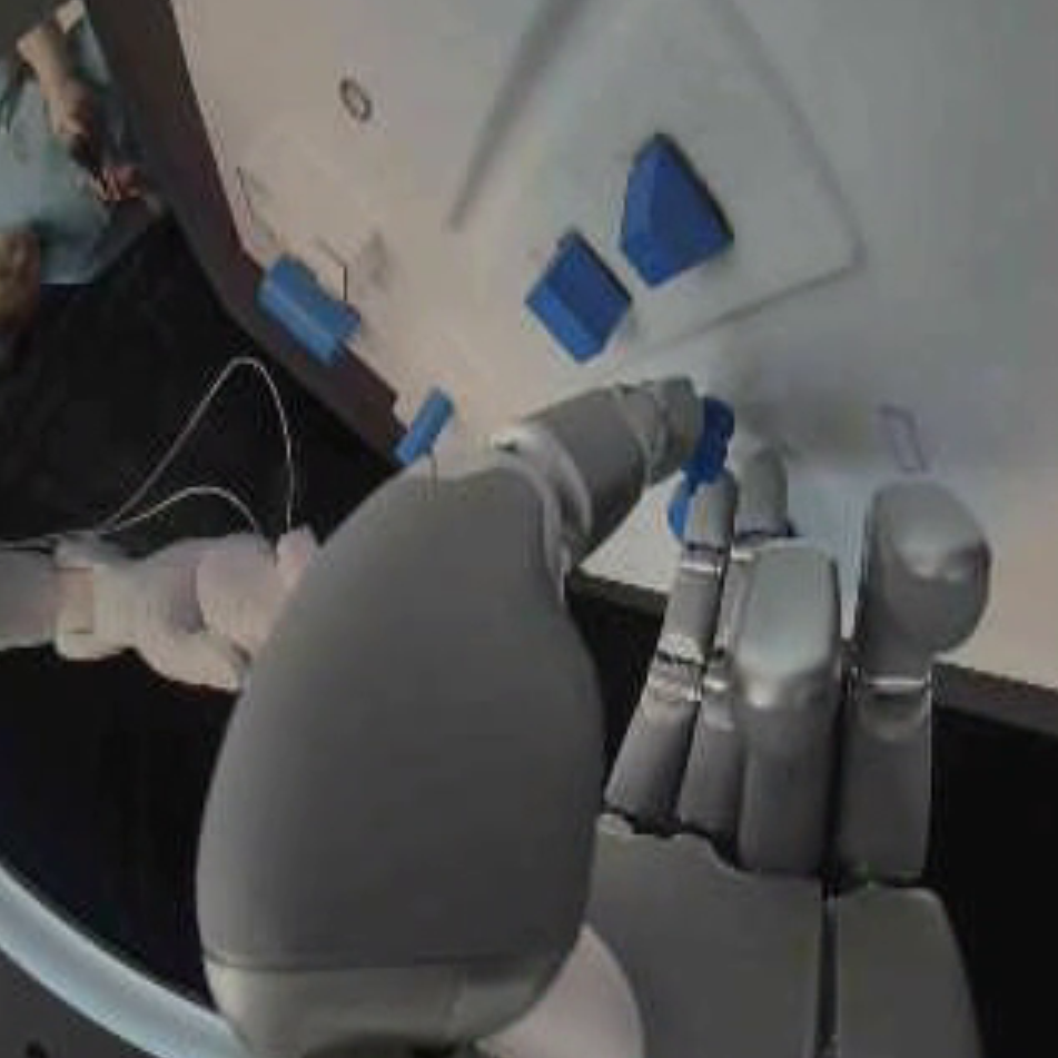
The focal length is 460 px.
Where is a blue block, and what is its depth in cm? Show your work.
Pixel: (672, 218)
Edge pixels: (632, 170), (694, 264)
Apparent size = sqrt((694 - 632)^2 + (264 - 170)^2) = 113 px
Real size: about 2.1 cm
Distance = focal length * real size / apparent size = 460 * 2.1 / 113 = 8.5 cm
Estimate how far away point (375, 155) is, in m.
0.120
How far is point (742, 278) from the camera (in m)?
0.093
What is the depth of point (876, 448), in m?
0.115
